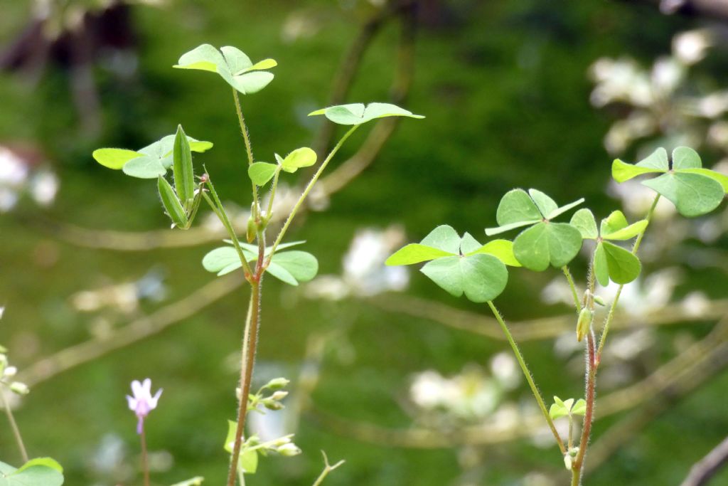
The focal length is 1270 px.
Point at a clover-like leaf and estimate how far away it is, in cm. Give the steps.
Location: (459, 262)
Opposite edges: (399, 249), (507, 275)
Size in pixels = √((507 − 399)² + (275 − 249)²) = 111 px
Real size ≈ 1.8 cm
Depth = focal length × real size / size in pixels = 1270 × 1.8 / 111 = 20.6 cm
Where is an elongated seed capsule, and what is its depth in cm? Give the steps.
Location: (183, 167)
Opposite edges: (179, 125), (186, 206)
Size in pixels = √((186 − 179)² + (206 − 125)²) = 81 px
Real size ≈ 1.3 cm
Depth = focal length × real size / size in pixels = 1270 × 1.3 / 81 = 20.4 cm
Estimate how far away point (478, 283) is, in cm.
20.3
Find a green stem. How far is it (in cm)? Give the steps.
Location: (621, 287)
Opposite edges: (596, 364), (657, 195)
Size in pixels = √((657 − 596)² + (364 − 195)²) = 180 px
Real size ≈ 2.9 cm
Depth = focal length × real size / size in pixels = 1270 × 2.9 / 180 = 20.5 cm
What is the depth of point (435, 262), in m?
0.21
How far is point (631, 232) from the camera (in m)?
0.20
